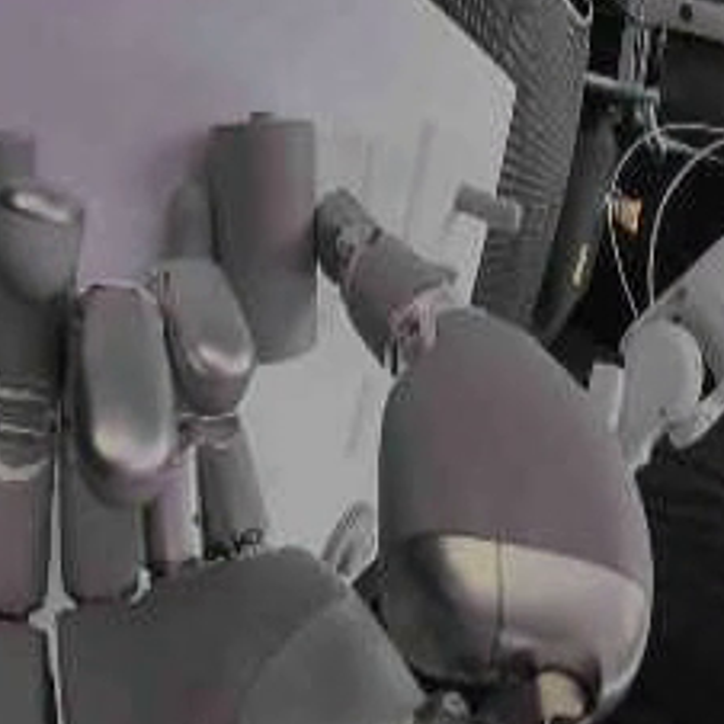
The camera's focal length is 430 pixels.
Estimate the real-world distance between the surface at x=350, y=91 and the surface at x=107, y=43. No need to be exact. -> 11 cm.
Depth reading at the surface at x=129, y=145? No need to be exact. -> 10 cm.
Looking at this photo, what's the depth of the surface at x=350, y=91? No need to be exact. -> 17 cm.
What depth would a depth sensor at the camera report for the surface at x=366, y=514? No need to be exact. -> 34 cm.
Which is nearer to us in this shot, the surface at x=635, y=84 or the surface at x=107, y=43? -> The surface at x=107, y=43.
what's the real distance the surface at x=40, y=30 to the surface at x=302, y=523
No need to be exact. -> 25 cm.
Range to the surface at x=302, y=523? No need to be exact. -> 27 cm.
